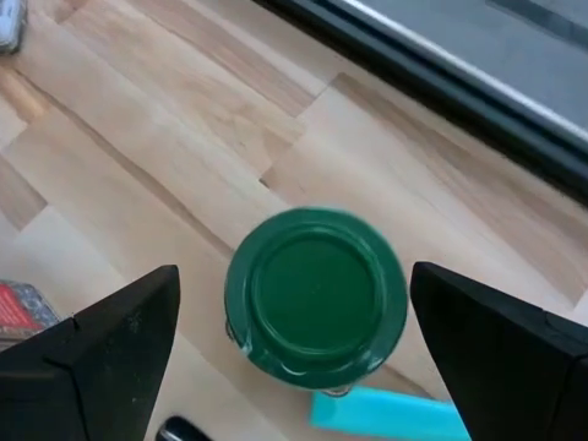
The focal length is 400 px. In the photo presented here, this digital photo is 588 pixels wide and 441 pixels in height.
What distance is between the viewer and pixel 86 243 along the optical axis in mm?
213

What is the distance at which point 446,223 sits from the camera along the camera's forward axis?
215mm

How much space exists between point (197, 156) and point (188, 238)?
0.05m

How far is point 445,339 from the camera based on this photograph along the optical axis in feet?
0.34

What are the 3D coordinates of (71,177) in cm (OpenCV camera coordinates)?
(-13.1, -2.6, 22.6)

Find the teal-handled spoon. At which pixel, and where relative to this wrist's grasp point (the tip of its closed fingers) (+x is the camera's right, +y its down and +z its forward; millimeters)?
(386, 410), offset (36, 64, 64)

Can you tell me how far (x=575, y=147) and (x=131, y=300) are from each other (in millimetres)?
220

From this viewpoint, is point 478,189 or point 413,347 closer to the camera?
point 413,347

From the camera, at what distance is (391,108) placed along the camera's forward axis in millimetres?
238

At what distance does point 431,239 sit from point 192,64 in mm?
179

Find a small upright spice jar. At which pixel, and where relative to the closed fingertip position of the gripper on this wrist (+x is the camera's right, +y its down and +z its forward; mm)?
(315,292), offset (2, -1, -13)

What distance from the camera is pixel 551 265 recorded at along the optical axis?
0.679 feet

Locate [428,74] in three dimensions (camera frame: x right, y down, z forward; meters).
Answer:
(0.073, -0.080, 0.223)

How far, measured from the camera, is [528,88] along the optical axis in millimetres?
243

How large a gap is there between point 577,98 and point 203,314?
0.807 feet

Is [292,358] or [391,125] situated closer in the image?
[292,358]

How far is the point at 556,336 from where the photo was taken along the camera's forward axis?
0.07m

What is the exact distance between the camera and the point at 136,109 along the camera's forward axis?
0.24m

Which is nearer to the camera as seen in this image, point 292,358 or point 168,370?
point 292,358
